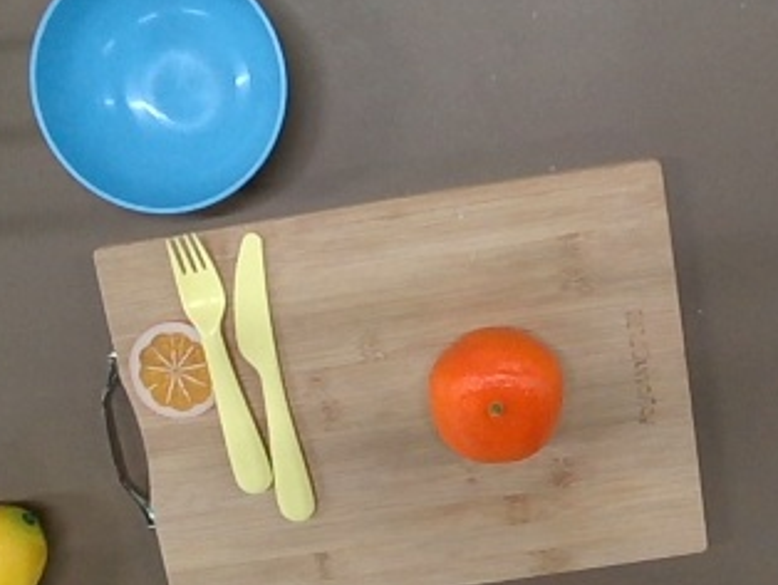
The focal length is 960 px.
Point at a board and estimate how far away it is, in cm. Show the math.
Location: (419, 392)
Edge pixels: (142, 436), (684, 355)
Span in pixels = sqrt((684 - 142)**2 + (436 - 355)**2) = 548 px
Physical span ~ 32.2 cm
Depth = focal length * physical span / span in pixels = 960 * 32.2 / 548 = 56.4 cm
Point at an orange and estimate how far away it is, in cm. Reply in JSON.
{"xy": [496, 395], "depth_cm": 50.3}
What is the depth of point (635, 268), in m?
0.547
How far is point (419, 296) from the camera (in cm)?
55.3
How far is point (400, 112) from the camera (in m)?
0.548
